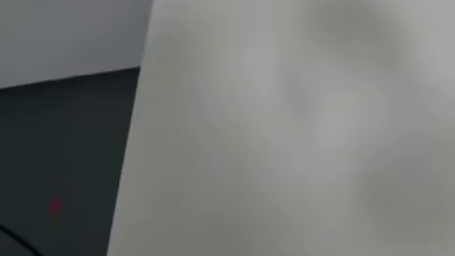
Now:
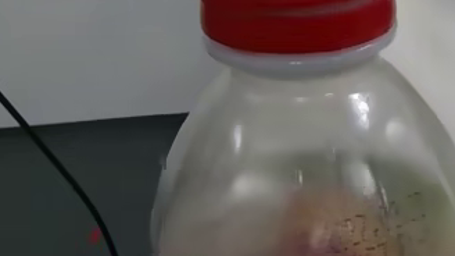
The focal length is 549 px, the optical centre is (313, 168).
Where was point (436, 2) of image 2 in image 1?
[303, 34]
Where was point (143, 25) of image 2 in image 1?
out of view
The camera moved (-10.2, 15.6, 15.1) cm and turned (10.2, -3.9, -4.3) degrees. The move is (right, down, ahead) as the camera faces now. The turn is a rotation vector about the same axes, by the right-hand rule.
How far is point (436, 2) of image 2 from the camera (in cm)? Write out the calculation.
Same point in image 1: (303, 34)
Lens distortion: small
With the camera's turn undone = (303, 34) rotated by (-10.2, 3.9, 4.3) degrees = (346, 135)
Disparity in y = 135 - 2 = 133 px
Pixels from centre = 135 - 168 = -33 px
Depth = (focal length * move down - pixels from centre * move ahead) / disparity = (549 * 15.6 - (-33) * 15.1) / 133 = (8564.4 - (-498.3)) / 133 = 9062.7 / 133 = 68.1 cm
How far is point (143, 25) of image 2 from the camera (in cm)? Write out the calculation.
Same point in image 1: out of view, so can't triangulate
Estimated depth: about 179.3 cm
